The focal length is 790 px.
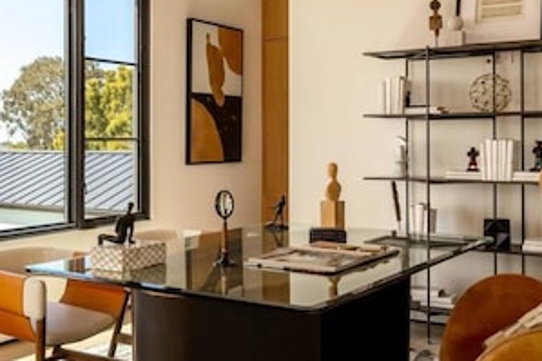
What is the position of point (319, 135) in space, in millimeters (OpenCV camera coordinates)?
(357, -340, 5891)

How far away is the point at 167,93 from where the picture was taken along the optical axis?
20.2 ft

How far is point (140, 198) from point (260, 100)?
1.82m

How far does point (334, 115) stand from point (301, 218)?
81 cm

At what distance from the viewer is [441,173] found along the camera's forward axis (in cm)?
551

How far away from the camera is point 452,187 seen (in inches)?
216

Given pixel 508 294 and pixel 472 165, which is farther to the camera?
pixel 472 165

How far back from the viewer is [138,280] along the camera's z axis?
2643mm

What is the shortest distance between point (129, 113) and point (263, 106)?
1.76 metres

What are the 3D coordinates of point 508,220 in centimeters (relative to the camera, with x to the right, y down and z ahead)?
(153, 25, 528)

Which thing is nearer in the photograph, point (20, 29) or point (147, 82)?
point (20, 29)

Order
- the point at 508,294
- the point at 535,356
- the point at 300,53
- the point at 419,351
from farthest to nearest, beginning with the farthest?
the point at 300,53 → the point at 419,351 → the point at 508,294 → the point at 535,356

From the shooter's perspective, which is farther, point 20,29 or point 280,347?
point 20,29

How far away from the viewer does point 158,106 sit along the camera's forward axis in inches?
239

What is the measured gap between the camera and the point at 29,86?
513cm

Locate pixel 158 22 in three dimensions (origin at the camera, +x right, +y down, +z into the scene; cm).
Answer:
(-88, -123, 604)

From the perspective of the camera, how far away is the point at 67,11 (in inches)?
210

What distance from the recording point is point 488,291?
10.8ft

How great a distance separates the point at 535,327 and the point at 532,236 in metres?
2.60

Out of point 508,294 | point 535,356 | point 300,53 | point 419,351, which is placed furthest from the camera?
point 300,53

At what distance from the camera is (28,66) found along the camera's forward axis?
513 centimetres

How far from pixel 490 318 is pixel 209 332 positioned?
48.7 inches

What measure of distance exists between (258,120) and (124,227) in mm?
4488
